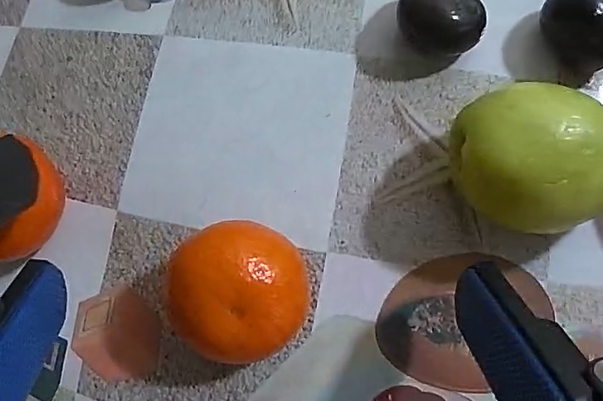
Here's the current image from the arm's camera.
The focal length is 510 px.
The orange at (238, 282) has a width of 3 centimeters.
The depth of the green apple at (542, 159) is 10 centimeters.
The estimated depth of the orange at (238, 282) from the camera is 11 centimeters.
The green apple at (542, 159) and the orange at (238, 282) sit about 8 centimeters from each other.
